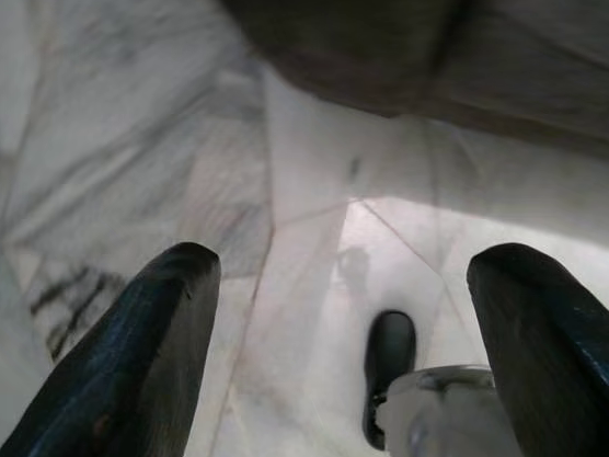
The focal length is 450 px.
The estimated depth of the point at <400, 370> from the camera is 0.607 m.
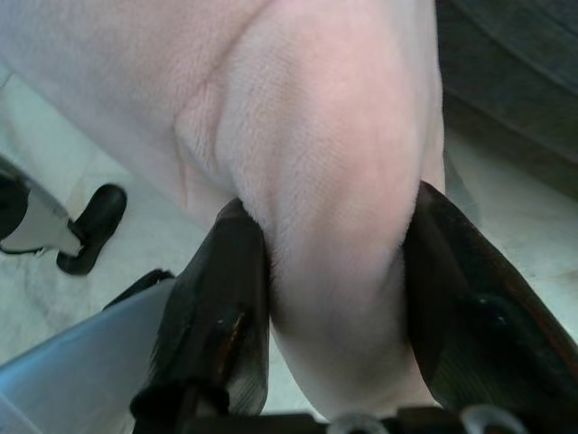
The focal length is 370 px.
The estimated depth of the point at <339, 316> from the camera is 0.068 m.
